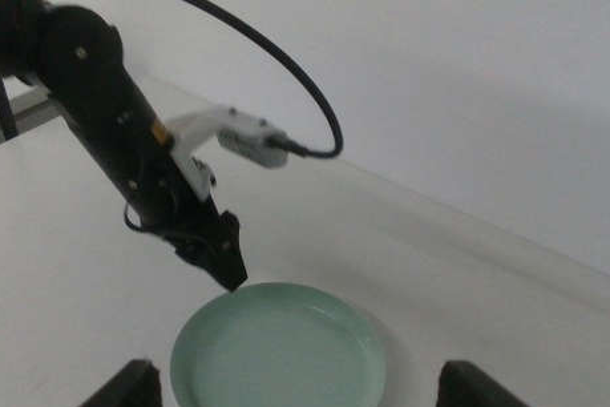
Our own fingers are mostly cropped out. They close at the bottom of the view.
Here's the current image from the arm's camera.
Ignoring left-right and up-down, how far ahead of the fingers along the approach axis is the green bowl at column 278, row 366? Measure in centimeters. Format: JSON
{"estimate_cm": 37}

